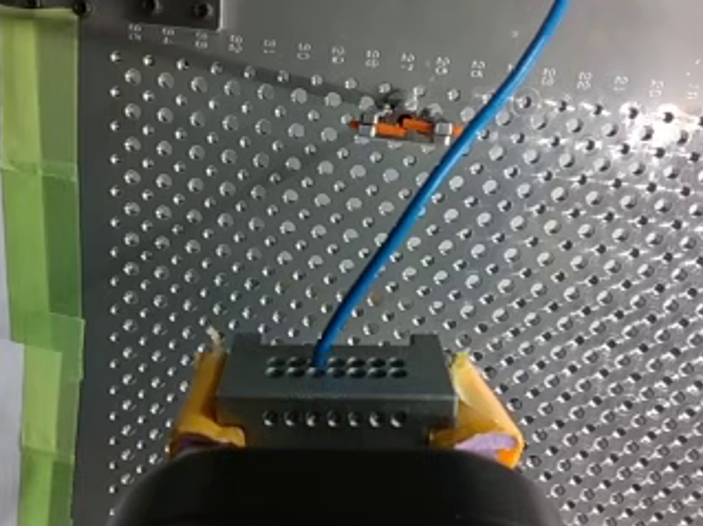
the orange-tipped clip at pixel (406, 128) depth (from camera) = 0.241 meters
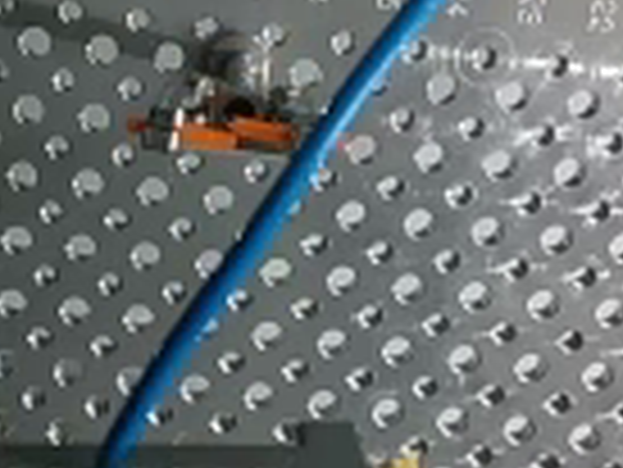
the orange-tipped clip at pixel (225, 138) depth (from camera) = 0.248 meters
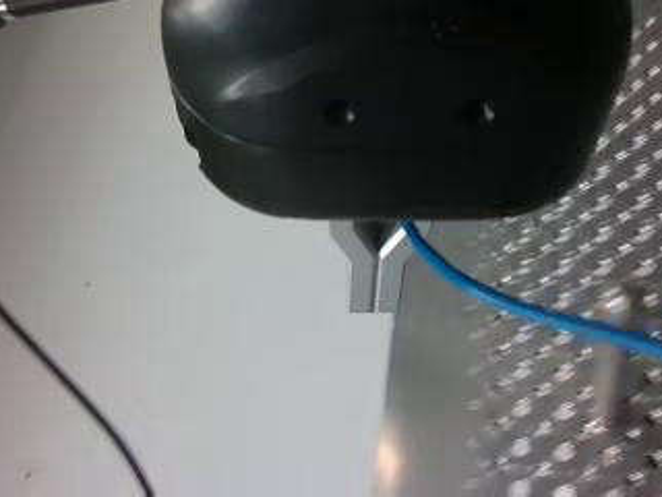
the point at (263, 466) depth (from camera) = 0.353 meters
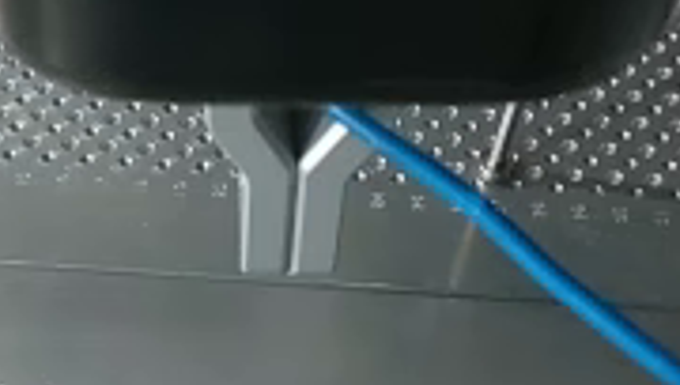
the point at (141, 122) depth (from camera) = 0.598 meters
